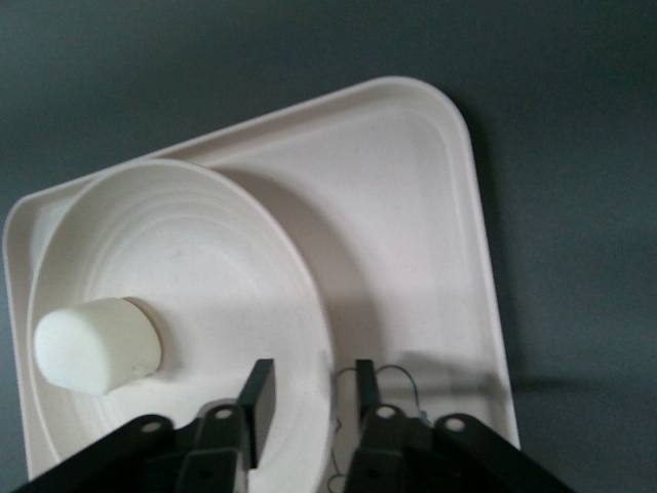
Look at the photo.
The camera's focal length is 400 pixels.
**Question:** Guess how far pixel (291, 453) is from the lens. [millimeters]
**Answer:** 191 mm.

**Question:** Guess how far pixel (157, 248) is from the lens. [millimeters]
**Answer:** 221 mm.

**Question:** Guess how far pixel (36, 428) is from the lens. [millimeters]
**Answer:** 260 mm.

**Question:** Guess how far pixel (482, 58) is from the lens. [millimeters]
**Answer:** 158 mm.

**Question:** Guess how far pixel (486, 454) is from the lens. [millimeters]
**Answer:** 98 mm.

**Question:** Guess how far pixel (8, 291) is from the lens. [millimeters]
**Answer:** 268 mm.

